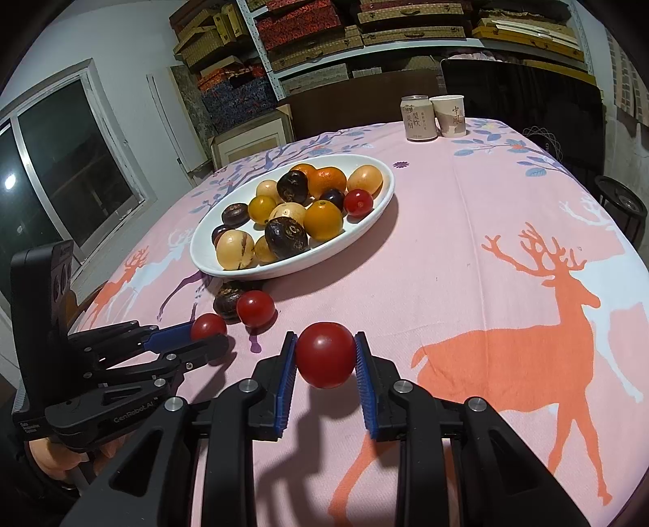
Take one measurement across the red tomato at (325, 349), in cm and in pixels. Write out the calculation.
True size ≈ 3.0 cm
Edges: (323, 322), (328, 388)
Size in the image = √((328 − 323)² + (388 − 322)²) = 66 px
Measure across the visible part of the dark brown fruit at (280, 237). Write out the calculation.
True size ≈ 3.6 cm
Edges: (267, 243), (304, 229)
Size in the image = √((304 − 267)² + (243 − 229)²) = 40 px
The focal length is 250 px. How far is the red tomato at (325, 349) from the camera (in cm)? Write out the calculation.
Depth = focal length × true size ÷ size in the image = 250 × 3.0 ÷ 66 = 11.4 cm
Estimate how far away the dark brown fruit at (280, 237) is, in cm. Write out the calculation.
Depth = focal length × true size ÷ size in the image = 250 × 3.6 ÷ 40 = 22.5 cm
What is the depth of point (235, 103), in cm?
130.2
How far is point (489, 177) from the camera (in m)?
0.252
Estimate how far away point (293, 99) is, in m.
1.152
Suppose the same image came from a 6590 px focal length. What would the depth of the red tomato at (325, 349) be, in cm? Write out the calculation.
Depth = focal length × true size ÷ size in the image = 6590 × 3.0 ÷ 66 = 299.5 cm
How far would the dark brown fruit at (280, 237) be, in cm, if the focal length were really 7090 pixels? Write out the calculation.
Depth = focal length × true size ÷ size in the image = 7090 × 3.6 ÷ 40 = 638.1 cm
